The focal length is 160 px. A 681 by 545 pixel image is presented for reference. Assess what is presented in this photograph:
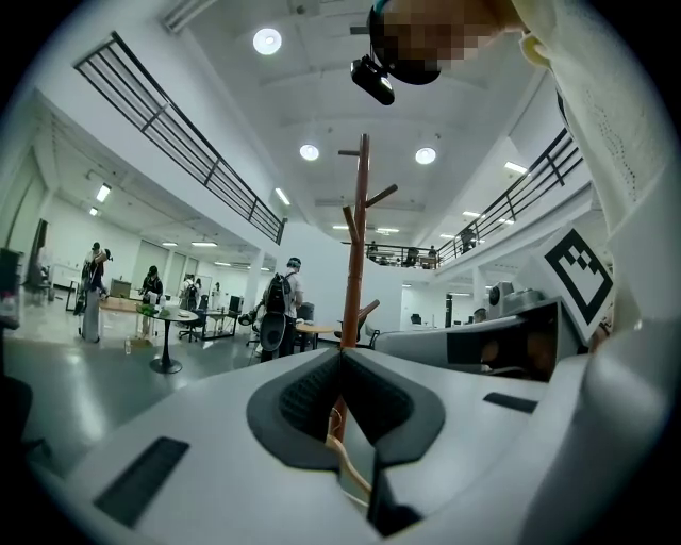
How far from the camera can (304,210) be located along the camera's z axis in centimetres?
610.6

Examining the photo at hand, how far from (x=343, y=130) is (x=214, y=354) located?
18.863ft

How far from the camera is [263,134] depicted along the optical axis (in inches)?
128.57

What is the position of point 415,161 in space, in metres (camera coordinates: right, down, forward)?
(2.040, -3.068, 3.723)

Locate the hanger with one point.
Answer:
(349, 464)

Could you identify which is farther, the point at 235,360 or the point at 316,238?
the point at 316,238

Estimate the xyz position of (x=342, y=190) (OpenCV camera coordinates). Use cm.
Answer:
(0.3, -274.8, 506.2)

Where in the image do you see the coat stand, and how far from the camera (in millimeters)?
(360, 244), 366 millimeters

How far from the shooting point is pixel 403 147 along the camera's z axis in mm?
3430

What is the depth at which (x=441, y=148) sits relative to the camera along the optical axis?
10.501 feet

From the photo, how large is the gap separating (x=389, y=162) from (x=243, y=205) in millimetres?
4158

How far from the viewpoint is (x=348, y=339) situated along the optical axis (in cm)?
30.9

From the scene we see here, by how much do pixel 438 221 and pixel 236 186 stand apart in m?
6.774

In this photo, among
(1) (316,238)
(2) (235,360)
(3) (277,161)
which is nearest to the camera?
(2) (235,360)

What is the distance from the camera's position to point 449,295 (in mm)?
5417

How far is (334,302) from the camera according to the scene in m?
4.972

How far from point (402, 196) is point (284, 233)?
4.456 meters

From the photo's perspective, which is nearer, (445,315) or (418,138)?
(418,138)

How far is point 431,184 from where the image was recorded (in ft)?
14.095
